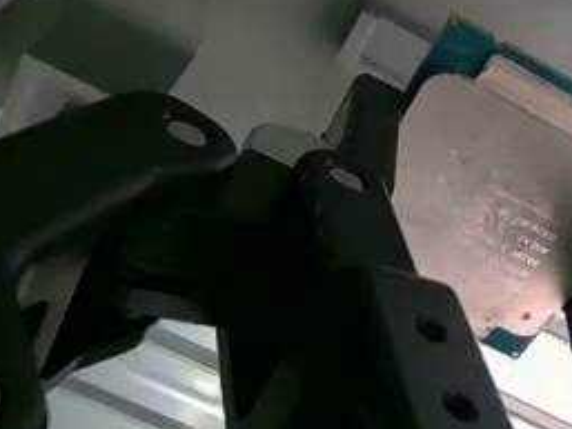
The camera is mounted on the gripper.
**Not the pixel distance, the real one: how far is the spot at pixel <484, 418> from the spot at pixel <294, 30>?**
18.5 cm

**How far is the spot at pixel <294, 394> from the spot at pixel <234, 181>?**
3.1 cm

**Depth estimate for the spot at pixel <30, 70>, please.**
22.3 cm

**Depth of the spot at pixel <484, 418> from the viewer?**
7.6 cm

